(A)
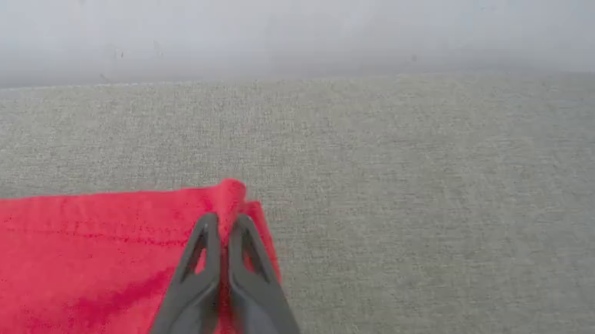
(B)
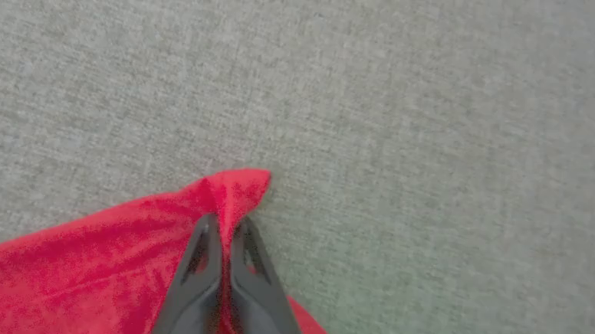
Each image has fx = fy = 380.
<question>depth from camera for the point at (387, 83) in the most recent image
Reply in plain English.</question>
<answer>That's 13.0 cm.</answer>
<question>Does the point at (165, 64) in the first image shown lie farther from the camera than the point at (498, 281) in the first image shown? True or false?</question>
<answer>True.</answer>
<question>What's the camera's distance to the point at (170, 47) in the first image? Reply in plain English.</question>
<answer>It's 32.2 cm away.</answer>
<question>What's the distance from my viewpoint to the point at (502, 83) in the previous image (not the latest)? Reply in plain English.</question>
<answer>29.7 cm.</answer>
